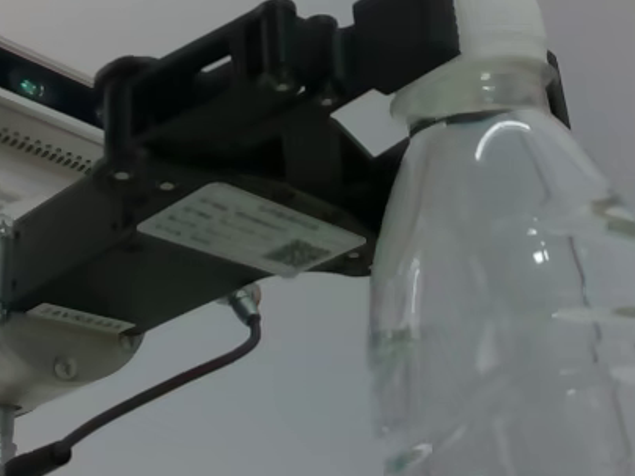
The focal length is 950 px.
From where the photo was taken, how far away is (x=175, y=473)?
31.32 inches

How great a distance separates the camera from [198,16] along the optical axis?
2.623 ft

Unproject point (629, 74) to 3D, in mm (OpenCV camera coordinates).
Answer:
(210, -110, 638)

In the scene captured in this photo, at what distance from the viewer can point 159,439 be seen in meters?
0.790

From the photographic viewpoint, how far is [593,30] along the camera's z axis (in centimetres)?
67.7

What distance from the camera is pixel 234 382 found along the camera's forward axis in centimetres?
81.3

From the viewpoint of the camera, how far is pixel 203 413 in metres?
0.803

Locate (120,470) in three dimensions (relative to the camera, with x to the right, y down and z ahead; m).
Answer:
(-0.160, 0.189, 0.779)

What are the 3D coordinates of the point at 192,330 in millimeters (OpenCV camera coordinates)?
(-104, 78, 799)

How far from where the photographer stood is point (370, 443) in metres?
0.860

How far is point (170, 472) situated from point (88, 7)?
1.259ft

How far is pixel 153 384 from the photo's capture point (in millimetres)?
786

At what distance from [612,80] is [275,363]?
0.367 metres

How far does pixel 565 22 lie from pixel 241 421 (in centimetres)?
41.8

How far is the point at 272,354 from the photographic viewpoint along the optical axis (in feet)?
2.707
